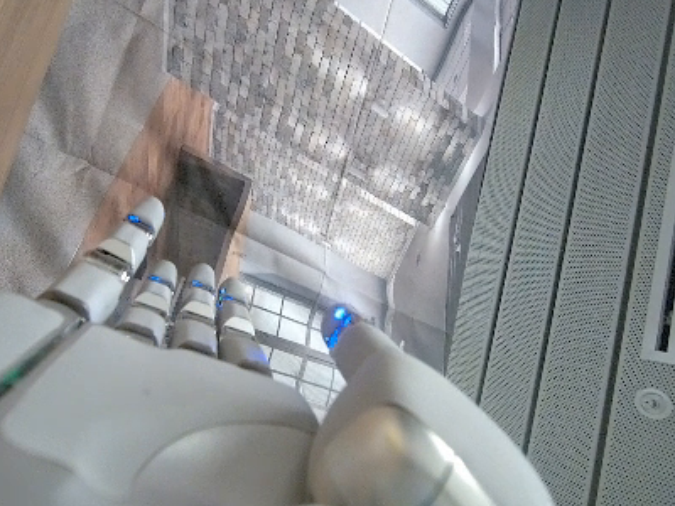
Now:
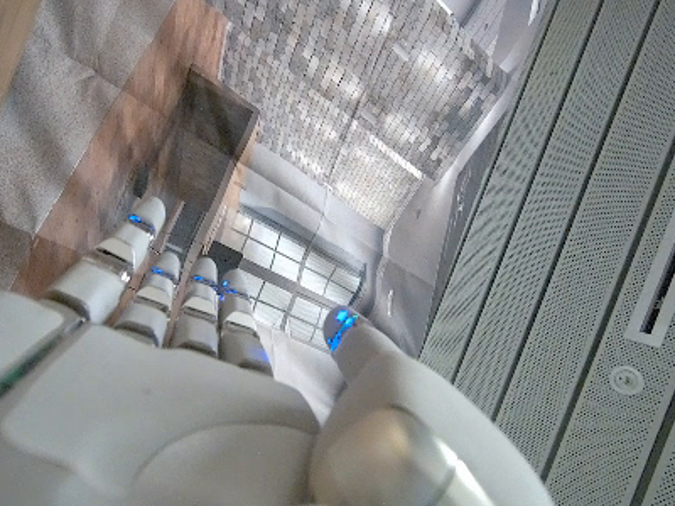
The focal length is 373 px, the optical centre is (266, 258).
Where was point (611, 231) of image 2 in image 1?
[605, 252]
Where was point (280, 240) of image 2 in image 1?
[284, 304]
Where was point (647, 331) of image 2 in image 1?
[662, 349]
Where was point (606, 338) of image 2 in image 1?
[623, 360]
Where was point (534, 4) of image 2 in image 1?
[495, 53]
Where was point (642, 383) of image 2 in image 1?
[670, 405]
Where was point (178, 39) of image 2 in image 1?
[167, 124]
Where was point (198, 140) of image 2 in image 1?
[193, 216]
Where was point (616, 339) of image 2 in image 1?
[634, 361]
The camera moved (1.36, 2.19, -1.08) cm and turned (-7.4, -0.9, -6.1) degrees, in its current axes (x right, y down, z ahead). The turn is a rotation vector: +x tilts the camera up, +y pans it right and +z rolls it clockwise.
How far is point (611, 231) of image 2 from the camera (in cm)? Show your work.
Match in image 1: (605, 252)
Lens distortion: small
With the camera's turn undone = (605, 252) rotated by (7.4, 0.9, 6.1) degrees = (619, 240)
Parallax in y = 240 − 231 = 9 px, too small to triangulate
Estimated depth ≈ 117.0 cm
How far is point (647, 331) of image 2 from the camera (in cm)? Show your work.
Match in image 1: (662, 349)
Lens distortion: small, but non-square pixels can throw off triangulation
Estimated depth ≈ 103.0 cm
